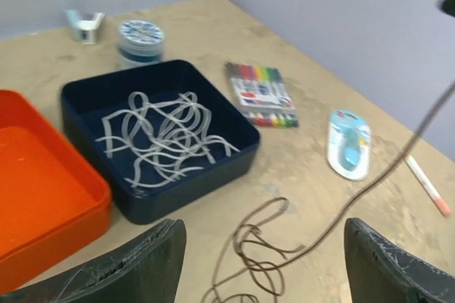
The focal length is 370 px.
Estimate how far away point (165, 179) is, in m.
0.449
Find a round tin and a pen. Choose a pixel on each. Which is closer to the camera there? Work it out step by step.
Round tin: pixel (141, 38), depth: about 50.9 cm
Pen: pixel (427, 186), depth: about 61.6 cm
Compare the depths: 50.9 < 61.6
Answer: round tin
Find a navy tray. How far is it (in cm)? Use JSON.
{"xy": [84, 97], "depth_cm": 45.7}
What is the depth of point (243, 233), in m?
0.445
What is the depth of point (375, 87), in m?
0.758
